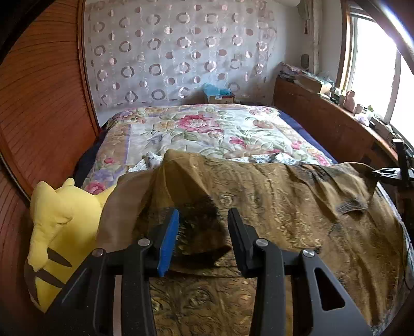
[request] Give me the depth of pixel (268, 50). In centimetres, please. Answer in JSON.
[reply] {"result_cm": 138.9}
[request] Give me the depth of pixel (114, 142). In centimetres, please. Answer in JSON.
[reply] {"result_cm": 69.8}
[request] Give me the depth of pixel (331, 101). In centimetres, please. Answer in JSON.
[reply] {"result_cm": 108.1}
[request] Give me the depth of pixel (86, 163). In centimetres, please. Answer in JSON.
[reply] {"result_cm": 58.5}
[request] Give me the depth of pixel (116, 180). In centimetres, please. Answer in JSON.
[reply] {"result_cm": 50.5}
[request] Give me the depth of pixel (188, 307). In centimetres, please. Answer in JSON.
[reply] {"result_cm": 10.1}
